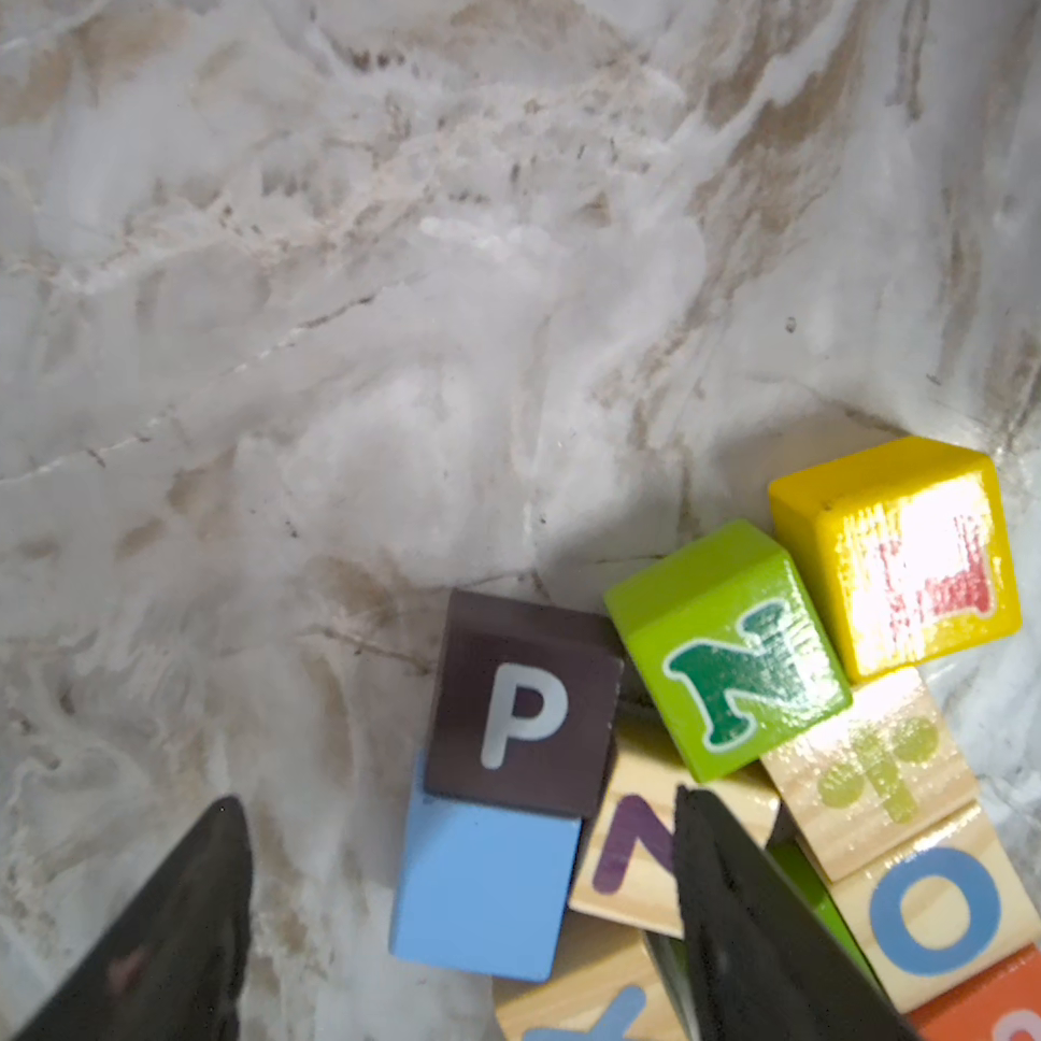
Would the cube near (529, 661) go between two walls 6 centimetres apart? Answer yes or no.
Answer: Yes.
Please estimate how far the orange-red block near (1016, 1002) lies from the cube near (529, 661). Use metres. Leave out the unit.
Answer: 0.109
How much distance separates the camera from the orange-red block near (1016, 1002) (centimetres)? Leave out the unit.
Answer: 13.1
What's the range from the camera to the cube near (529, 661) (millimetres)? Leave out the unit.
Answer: 120
